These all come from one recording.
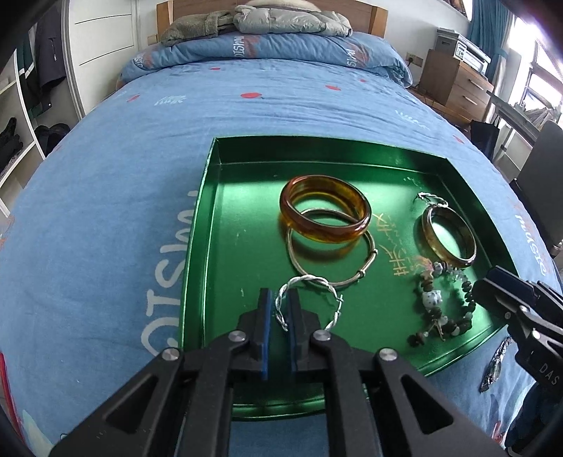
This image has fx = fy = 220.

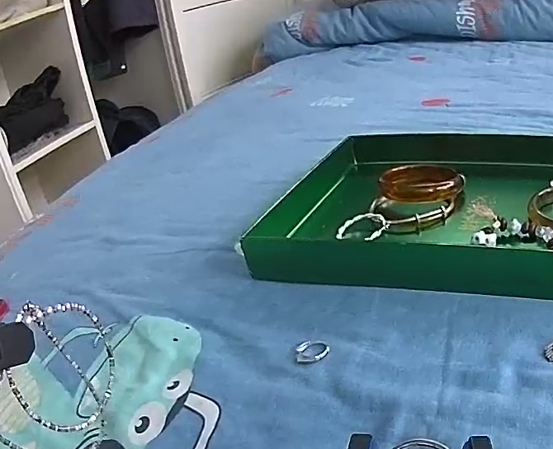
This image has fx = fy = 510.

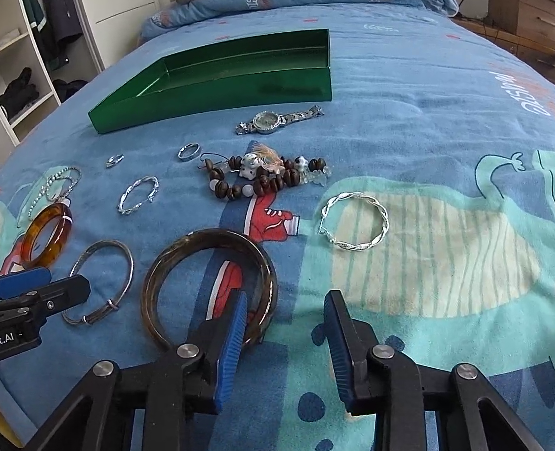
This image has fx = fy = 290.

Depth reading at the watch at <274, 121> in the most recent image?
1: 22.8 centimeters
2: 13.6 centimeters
1
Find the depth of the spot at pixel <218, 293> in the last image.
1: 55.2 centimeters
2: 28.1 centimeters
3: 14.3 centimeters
3
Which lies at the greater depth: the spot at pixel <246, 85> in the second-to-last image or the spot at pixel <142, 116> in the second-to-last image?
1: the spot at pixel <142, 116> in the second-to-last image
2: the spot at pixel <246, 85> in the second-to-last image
1
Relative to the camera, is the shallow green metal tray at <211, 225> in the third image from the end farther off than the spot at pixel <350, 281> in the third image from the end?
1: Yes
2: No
1
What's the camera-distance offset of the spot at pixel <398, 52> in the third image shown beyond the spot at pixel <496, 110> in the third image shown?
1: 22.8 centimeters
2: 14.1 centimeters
2
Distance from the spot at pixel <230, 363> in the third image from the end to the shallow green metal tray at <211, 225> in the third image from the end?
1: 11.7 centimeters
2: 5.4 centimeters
1
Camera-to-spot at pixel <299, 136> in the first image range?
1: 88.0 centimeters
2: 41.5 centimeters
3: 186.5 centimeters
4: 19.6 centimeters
4
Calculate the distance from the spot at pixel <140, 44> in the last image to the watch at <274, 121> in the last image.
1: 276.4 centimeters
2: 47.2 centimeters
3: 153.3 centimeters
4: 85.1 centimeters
3
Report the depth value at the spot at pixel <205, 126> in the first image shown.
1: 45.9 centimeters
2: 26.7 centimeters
2
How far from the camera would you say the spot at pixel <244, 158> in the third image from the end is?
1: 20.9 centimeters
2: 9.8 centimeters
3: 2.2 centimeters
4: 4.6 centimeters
1
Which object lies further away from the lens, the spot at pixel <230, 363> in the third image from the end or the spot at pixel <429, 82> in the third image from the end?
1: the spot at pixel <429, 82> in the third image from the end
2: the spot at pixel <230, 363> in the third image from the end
1
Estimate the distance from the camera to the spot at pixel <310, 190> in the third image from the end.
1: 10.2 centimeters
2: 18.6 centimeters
2
